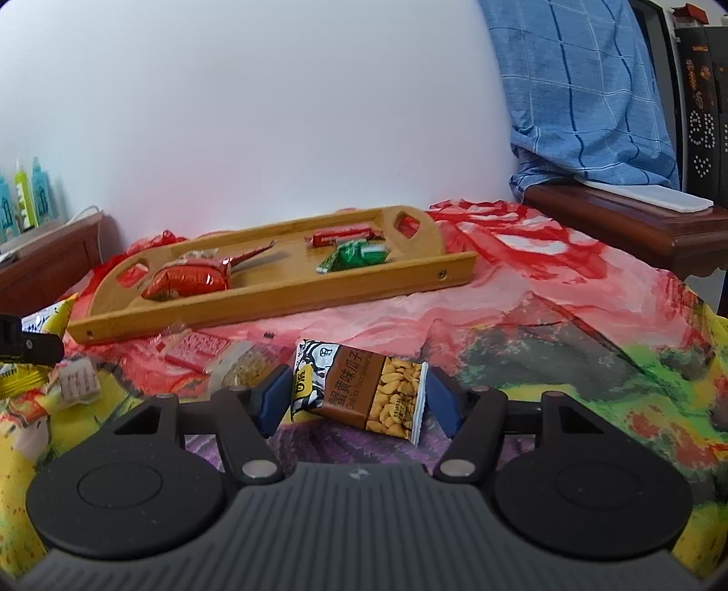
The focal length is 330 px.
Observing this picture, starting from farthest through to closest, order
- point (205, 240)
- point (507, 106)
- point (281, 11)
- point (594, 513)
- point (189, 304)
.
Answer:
point (507, 106) → point (281, 11) → point (205, 240) → point (189, 304) → point (594, 513)

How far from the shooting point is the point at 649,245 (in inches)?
11.95

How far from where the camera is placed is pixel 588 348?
0.172 m

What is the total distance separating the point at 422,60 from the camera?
0.577m

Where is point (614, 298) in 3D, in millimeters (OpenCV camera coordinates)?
(217, 8, 230)

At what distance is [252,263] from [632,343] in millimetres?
367

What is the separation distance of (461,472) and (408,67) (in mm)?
722

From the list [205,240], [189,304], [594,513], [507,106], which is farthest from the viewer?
[507,106]

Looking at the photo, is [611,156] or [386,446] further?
[611,156]

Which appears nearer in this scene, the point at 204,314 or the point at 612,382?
the point at 612,382

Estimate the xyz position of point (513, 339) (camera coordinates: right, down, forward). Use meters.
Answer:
(0.097, 0.032, 0.199)

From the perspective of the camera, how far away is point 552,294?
23.9cm

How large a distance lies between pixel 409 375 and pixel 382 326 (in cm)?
9.2

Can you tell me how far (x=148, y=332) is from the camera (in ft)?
0.817

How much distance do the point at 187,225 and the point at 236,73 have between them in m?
0.349

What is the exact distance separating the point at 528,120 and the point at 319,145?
0.429 m

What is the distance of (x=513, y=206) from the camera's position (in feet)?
1.982

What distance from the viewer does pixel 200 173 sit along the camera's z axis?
64.2 cm

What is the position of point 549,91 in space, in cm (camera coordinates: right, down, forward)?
(39.1, -40.8, 53.2)

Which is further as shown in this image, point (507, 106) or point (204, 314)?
point (507, 106)

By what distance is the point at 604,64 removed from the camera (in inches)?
19.49

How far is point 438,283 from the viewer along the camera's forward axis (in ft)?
0.881

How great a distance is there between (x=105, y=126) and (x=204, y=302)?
0.696 metres
